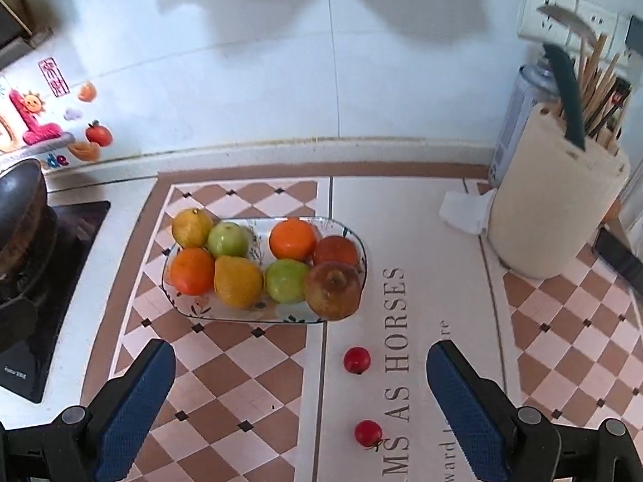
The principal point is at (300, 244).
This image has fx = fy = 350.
What would the coordinates of the dark red apple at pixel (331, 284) be in the camera's reference frame (x forward, y left, z up), in mm?
Answer:
(353, -32, -36)
